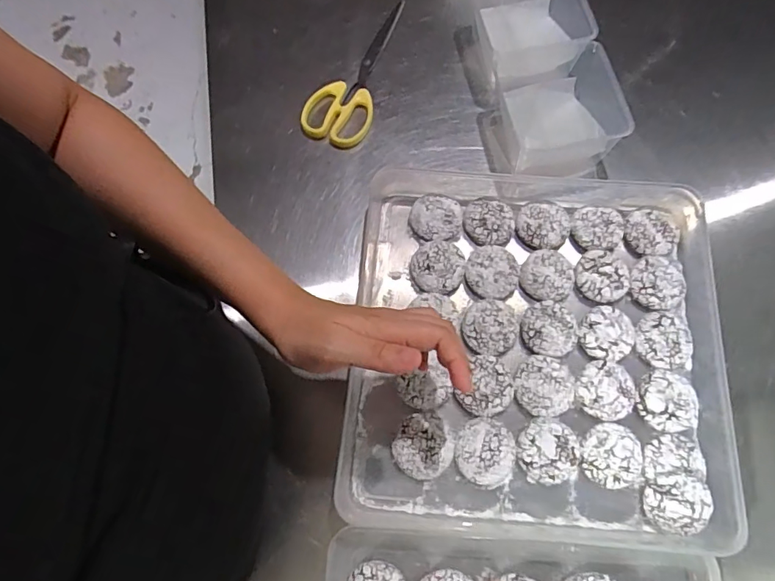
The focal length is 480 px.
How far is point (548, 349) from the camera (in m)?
0.398
